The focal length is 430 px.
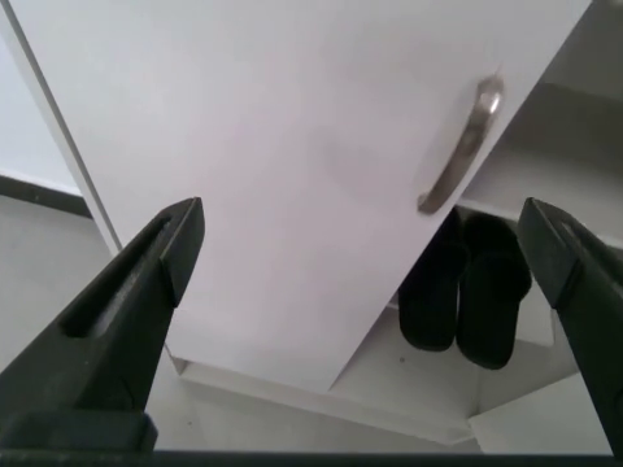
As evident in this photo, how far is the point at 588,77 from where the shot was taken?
46.9 cm

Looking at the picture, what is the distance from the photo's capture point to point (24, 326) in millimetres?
913

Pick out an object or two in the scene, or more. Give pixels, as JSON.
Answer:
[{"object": "shut door", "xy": [286, 169]}]

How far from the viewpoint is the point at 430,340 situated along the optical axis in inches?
22.28

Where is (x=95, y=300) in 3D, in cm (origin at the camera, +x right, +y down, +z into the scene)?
(-4.4, 1.4, 8.8)

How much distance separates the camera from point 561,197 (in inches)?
17.50

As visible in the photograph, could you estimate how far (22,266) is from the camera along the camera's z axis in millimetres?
977

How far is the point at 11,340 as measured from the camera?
89.6cm

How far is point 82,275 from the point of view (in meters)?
0.966

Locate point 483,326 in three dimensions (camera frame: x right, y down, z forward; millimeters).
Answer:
(237, 128, 569)

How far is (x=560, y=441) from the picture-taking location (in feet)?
1.685
